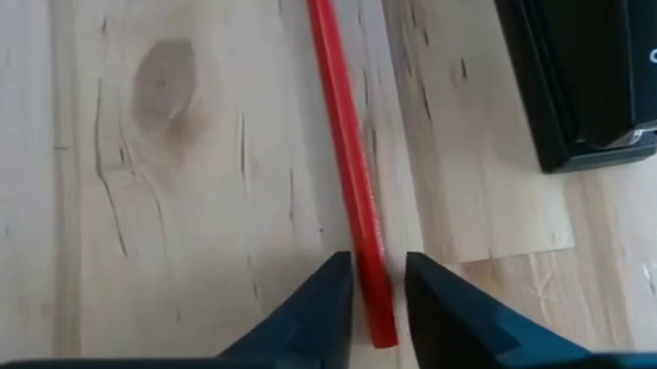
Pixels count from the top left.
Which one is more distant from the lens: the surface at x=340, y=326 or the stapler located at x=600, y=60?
stapler located at x=600, y=60

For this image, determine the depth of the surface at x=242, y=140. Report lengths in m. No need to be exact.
0.11

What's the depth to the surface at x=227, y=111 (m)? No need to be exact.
0.11

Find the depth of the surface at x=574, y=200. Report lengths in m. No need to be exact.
0.11

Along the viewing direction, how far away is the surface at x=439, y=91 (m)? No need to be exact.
0.12

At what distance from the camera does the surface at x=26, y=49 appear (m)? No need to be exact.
0.11

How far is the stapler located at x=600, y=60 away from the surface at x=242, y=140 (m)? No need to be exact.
0.09

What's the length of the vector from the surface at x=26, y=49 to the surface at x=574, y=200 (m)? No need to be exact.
0.15

